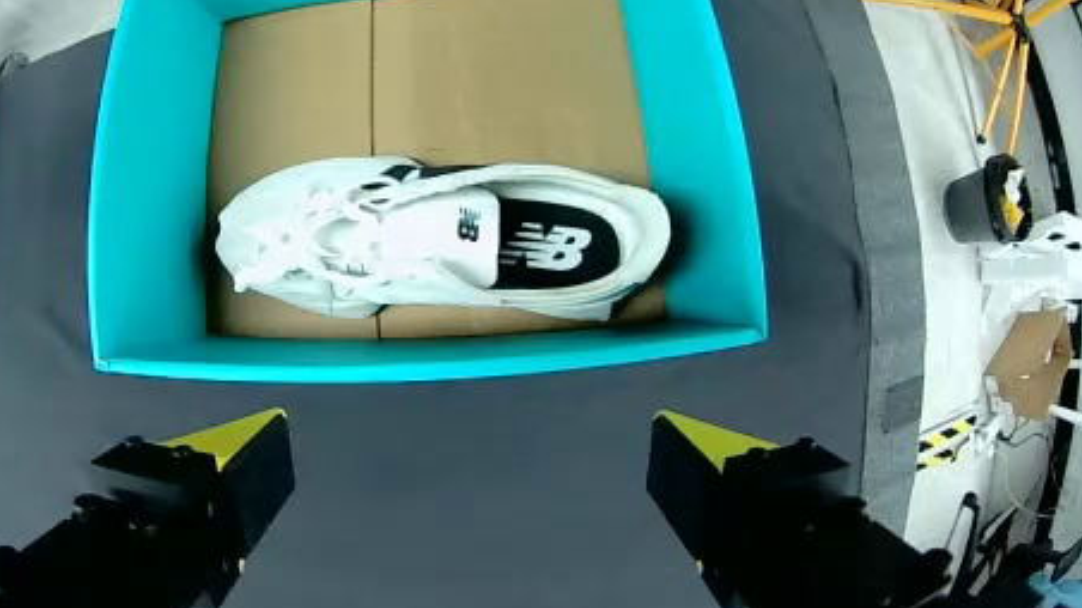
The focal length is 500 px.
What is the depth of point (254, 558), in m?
0.34
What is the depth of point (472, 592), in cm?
33.3
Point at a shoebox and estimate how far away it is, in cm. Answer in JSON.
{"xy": [518, 13], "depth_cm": 38.3}
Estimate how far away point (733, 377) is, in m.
0.35
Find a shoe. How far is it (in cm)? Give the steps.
Location: (331, 235)
Endpoints: (442, 303), (443, 169)
Span in the image = sqrt((443 - 442)**2 + (303 - 169)**2) = 134 px
Real span ~ 7.3 cm
Distance from the camera = focal length * real span / span in the image = 500 * 7.3 / 134 = 27.2 cm
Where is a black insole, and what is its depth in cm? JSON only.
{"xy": [556, 245], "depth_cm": 31.3}
